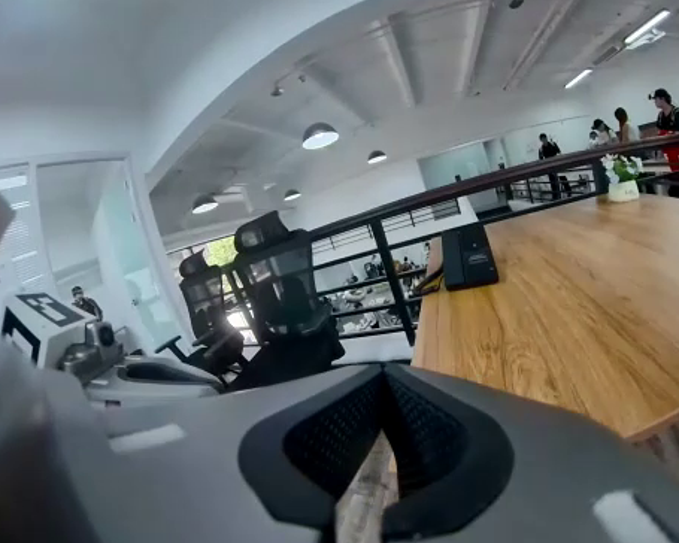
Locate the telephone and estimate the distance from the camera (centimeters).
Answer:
(472,254), 49.4 centimeters

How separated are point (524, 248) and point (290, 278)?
1144 mm

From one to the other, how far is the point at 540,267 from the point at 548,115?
763.8 centimetres

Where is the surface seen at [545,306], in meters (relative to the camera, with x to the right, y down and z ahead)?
(0.341, 0.066, 0.280)

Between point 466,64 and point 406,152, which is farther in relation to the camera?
point 406,152

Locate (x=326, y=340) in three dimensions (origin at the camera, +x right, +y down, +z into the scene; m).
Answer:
(-0.073, 0.352, 1.133)

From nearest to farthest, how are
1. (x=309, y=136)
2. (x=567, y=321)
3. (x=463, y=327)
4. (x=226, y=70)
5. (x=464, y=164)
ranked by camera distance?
1. (x=567, y=321)
2. (x=463, y=327)
3. (x=226, y=70)
4. (x=309, y=136)
5. (x=464, y=164)

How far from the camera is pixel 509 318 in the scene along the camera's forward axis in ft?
1.00

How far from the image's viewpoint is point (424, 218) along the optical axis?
6856 mm

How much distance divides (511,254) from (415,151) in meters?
7.02

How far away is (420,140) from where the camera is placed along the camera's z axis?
19.738ft

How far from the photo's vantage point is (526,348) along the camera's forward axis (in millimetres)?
236

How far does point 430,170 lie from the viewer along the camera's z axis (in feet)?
21.88

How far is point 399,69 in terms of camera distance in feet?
11.48

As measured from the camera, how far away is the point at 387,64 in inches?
133.31

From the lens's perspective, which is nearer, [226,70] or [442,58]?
[226,70]

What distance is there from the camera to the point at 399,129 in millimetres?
6108

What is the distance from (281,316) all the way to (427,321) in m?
1.10
